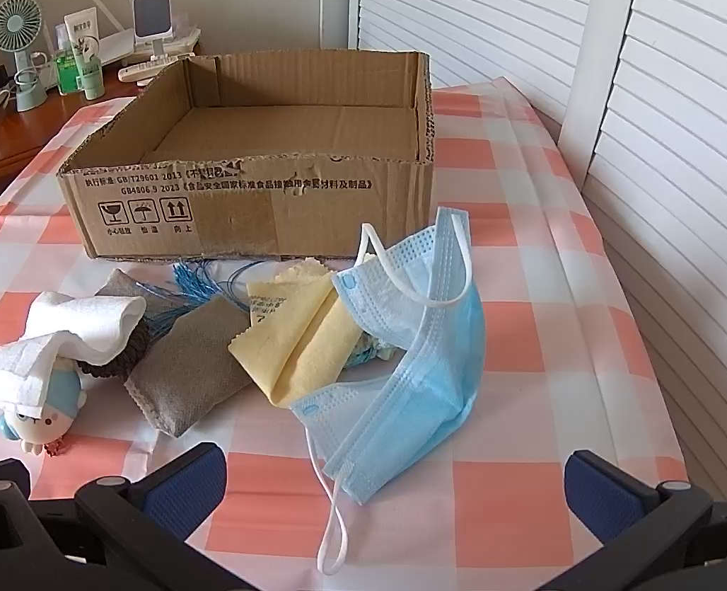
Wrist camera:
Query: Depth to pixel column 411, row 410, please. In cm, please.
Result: ~24.6cm
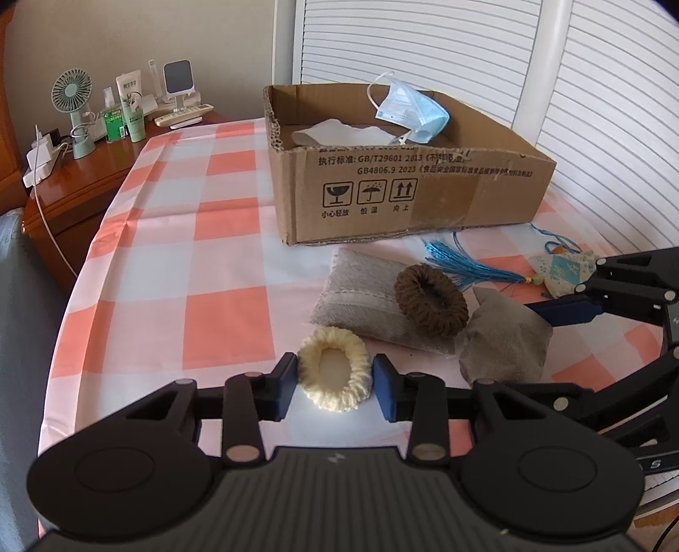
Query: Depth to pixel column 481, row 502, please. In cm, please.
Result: ~4.2cm
